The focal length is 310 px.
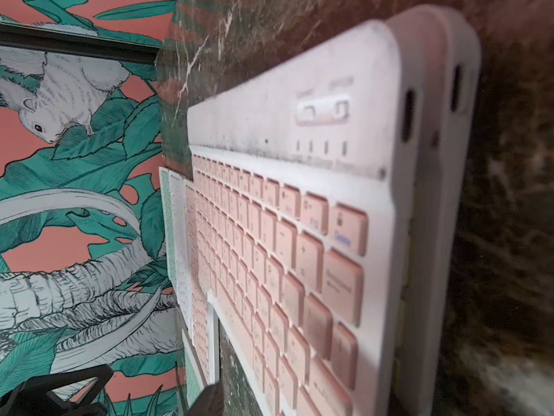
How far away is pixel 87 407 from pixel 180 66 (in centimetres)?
38.3

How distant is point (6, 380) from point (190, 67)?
759mm

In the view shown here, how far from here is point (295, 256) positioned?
0.106 m

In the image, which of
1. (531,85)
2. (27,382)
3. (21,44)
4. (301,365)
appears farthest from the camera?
(21,44)

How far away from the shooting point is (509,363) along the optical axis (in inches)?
2.86

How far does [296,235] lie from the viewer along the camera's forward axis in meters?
0.100

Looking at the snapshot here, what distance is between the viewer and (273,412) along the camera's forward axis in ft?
0.406

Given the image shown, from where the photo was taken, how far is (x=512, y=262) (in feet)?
0.234

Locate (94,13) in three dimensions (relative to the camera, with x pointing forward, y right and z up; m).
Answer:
(0.551, -0.305, 0.304)

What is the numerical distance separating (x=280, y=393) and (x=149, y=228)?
72.5 centimetres

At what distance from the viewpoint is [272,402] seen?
4.93 inches

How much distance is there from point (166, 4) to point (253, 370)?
54.0 centimetres

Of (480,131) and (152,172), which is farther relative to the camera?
(152,172)

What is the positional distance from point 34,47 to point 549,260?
0.830 m

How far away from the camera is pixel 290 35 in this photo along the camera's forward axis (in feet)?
0.526

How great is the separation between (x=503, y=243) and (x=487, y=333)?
0.076 ft

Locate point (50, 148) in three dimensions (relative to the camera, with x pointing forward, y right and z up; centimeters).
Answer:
(67.3, -46.6, 11.2)

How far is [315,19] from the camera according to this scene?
13.9 cm

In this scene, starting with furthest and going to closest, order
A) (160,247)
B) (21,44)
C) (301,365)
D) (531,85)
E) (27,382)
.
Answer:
(160,247)
(21,44)
(27,382)
(301,365)
(531,85)

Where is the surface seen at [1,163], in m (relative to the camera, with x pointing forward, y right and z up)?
(0.642, -0.540, 0.080)

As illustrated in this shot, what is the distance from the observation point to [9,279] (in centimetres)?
66.7

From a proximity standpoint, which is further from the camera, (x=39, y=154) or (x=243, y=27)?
(x=39, y=154)

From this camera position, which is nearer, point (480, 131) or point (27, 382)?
point (480, 131)
